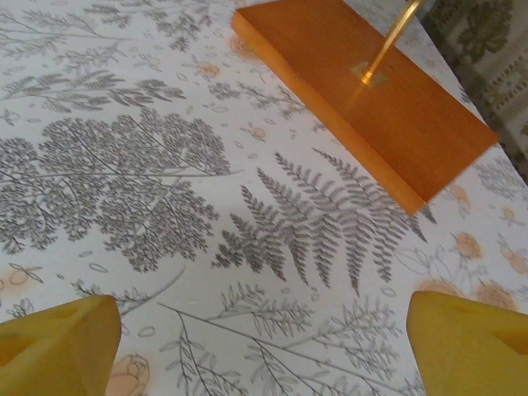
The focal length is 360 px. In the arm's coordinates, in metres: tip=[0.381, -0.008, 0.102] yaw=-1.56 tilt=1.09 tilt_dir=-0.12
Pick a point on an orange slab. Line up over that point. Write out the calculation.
Orange slab: at (367, 94)
Where the gripper would land: (215, 366)
Gap right in the image ~ 0.104 m
Gap up in the image ~ 0.187 m
Image right, in the arm's axes = (cos(yaw), sin(yaw)) = (cos(-1.56), sin(-1.56)) = (0.011, -1.000)
Image up, in the arm's axes = (-sin(yaw), cos(yaw)) = (1.000, 0.011)
Move = gap right * image right + gap up * image up = 0.104 * (0.011, -1.000) + 0.187 * (1.000, 0.011) = (0.188, -0.102) m
New position = tip + move = (0.381, -0.008) + (0.188, -0.102) = (0.569, -0.110) m
Distance to move = sqrt(0.188**2 + (-0.102)**2) = 0.214 m
Already lined up (within 0.02 m)? 0.214 >= 0.02, so no
